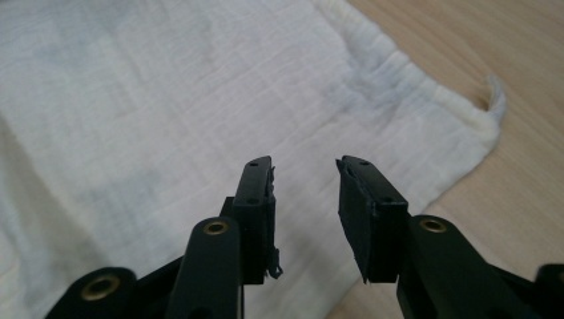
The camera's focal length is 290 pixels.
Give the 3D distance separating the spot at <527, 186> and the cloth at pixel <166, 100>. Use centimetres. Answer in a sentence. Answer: The estimated distance from the cloth at pixel <166, 100> to the spot at <527, 186> is 20.3 centimetres.
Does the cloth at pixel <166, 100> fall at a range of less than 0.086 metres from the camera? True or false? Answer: False.
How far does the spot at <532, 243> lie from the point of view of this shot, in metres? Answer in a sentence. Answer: The spot at <532, 243> sits 0.136 metres from the camera.
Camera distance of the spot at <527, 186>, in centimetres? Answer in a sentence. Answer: Seen from the camera, the spot at <527, 186> lies at a depth of 14.9 centimetres.
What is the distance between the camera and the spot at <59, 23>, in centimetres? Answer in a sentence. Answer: From the lens, the spot at <59, 23> is about 20.1 centimetres away.
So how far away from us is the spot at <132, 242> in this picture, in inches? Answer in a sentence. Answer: The depth of the spot at <132, 242> is 5.3 inches.
